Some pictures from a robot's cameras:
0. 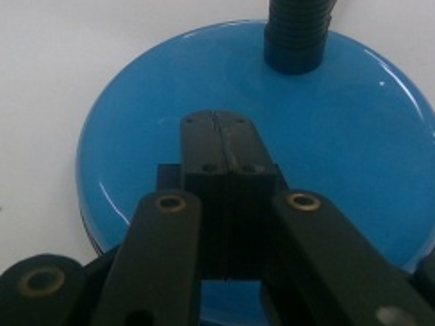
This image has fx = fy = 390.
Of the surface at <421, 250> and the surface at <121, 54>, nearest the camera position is the surface at <421, 250>.
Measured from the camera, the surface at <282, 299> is 0.075 metres away.
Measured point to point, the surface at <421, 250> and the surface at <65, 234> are 0.123 metres apart.
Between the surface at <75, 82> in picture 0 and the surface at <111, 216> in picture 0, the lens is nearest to the surface at <111, 216> in picture 0.
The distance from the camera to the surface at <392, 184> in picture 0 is 0.129 metres.
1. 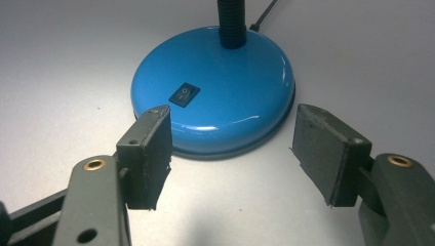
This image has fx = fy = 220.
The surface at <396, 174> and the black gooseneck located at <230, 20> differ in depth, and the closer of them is the surface at <396, 174>.
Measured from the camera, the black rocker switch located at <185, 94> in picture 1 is 0.170 metres away.
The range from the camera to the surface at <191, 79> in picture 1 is 0.179 metres.
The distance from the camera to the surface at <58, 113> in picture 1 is 0.205 metres.
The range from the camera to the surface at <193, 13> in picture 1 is 0.288 metres.
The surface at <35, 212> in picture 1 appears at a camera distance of 0.061 metres.
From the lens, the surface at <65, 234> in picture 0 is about 0.147 metres away.
